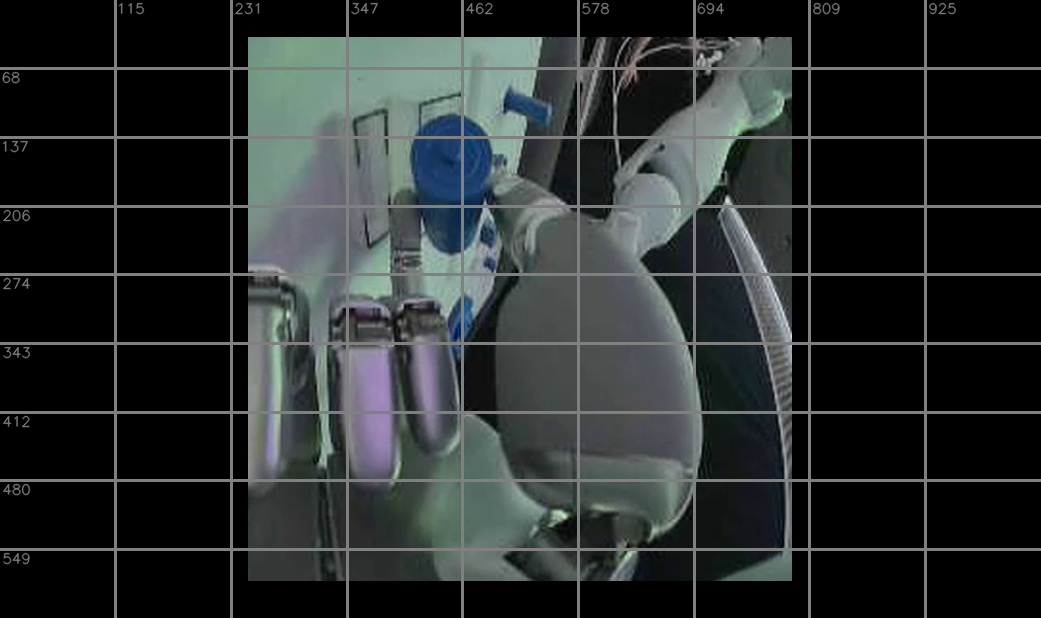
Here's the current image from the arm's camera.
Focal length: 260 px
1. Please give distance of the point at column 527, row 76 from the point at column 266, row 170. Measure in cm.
27.2
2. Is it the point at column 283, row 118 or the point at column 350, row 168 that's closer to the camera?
point at column 283, row 118
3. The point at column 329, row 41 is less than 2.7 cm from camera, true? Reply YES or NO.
NO
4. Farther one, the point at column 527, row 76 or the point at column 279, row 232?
point at column 527, row 76
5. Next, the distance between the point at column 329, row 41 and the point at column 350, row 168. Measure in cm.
4.5
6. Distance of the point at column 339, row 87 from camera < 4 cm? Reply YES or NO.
NO
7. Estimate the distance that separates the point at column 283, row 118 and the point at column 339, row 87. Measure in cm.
2.7
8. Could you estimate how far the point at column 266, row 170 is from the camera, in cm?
5.7
